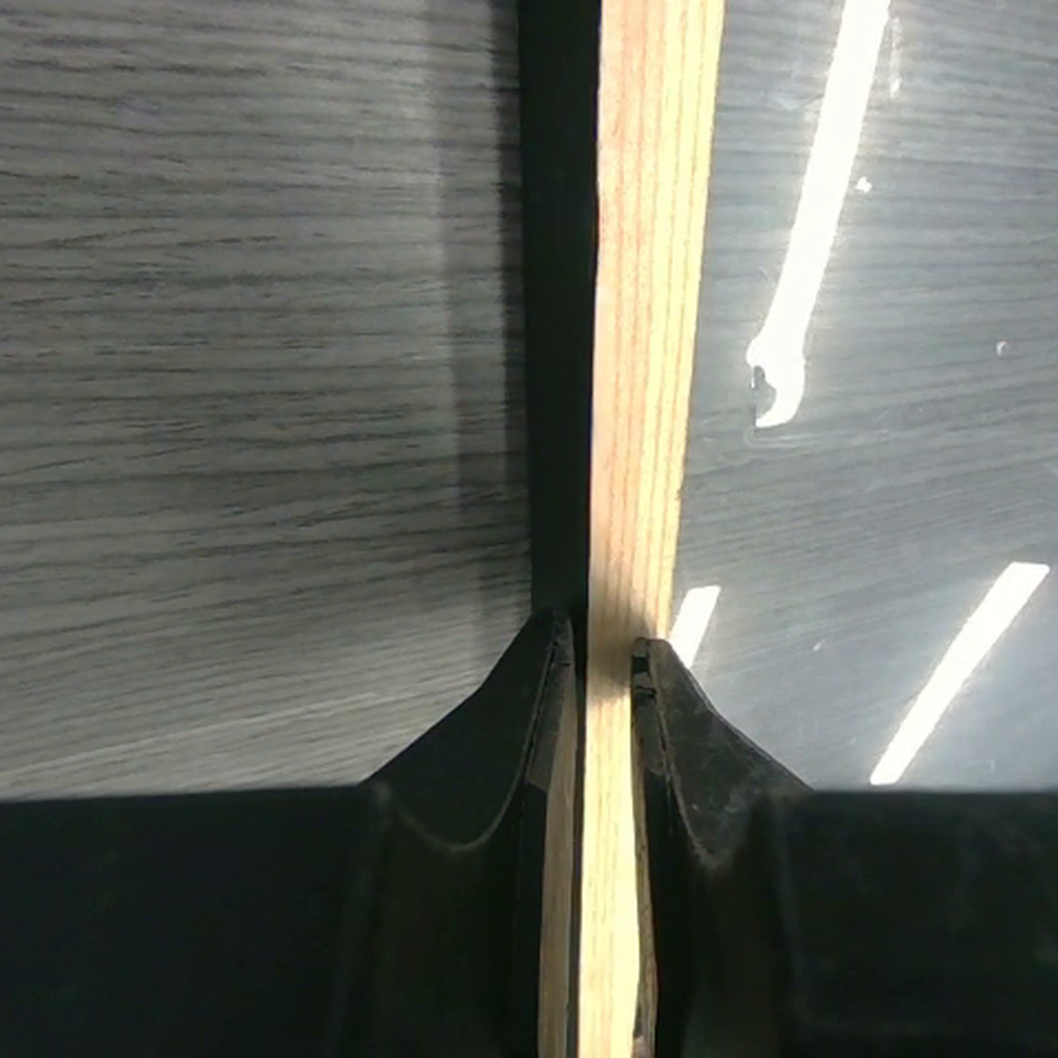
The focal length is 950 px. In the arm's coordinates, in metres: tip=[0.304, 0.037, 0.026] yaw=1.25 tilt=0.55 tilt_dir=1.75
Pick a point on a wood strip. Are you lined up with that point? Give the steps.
Wood strip: pixel (657, 89)
Spot straight below the gripper: (558, 585)
Error right in the picture ≈ 0.013 m
Error up in the picture ≈ 0.078 m
Picture right, in the arm's axes = (cos(yaw), sin(yaw)) = (cos(1.25), sin(1.25)) = (0.315, 0.949)
Picture up, in the arm's axes = (-sin(yaw), cos(yaw)) = (-0.949, 0.315)
Move = error right · picture right + error up · picture up = 0.013 · (0.315, 0.949) + 0.078 · (-0.949, 0.315) = (-0.070, 0.037) m
New position = tip + move = (0.304, 0.037) + (-0.070, 0.037) = (0.234, 0.074) m
Length of the move = √((-0.070)² + 0.037²) = 0.079 m
Lined up (within 0.02 m)? 0.079 ≥ 0.02, so no
